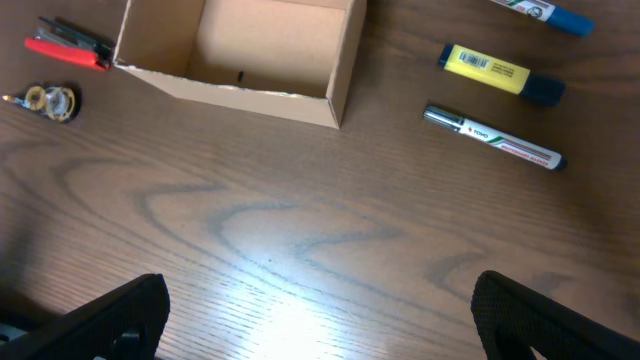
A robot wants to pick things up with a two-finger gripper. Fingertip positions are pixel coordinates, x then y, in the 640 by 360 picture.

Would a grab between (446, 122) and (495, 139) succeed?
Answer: No

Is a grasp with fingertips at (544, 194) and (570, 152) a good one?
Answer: No

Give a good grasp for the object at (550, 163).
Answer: [[485, 156], [499, 123]]

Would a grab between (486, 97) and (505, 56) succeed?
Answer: Yes

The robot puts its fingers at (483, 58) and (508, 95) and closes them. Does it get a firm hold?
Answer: No

